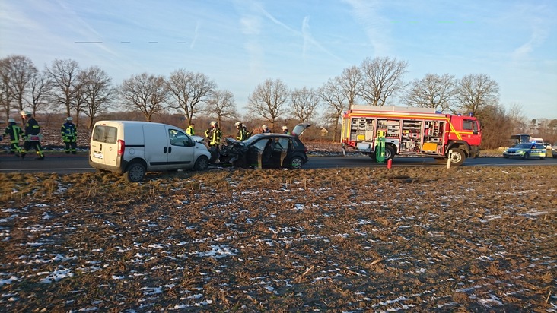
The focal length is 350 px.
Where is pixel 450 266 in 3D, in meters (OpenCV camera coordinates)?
(2.36, 1.51, 4.75)

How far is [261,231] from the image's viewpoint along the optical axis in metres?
5.85

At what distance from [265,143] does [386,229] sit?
7281 millimetres

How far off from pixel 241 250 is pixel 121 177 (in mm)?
6298

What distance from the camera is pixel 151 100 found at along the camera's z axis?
5700 cm

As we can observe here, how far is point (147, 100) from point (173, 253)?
57.0 meters

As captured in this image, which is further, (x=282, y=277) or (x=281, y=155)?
(x=281, y=155)

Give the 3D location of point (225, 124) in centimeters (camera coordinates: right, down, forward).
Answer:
(-854, -522, 5575)

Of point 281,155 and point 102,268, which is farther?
point 281,155

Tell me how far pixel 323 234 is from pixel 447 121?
51.4 ft

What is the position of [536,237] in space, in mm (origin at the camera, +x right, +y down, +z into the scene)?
(4645, 1457, 6207)

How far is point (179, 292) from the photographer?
365 centimetres

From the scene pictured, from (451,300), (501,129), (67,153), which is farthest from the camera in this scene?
(501,129)

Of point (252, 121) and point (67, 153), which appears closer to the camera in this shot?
point (67, 153)

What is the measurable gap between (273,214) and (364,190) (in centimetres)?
401

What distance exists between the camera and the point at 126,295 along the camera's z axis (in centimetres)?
353

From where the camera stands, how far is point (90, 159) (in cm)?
988

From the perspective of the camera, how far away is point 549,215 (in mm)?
7832

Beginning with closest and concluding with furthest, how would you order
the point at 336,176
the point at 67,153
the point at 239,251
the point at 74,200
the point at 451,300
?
the point at 451,300 → the point at 239,251 → the point at 74,200 → the point at 336,176 → the point at 67,153

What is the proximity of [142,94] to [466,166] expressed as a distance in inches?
2038

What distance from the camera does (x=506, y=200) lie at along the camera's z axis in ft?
30.8

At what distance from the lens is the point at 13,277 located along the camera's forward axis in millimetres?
3795

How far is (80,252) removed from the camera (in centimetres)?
458
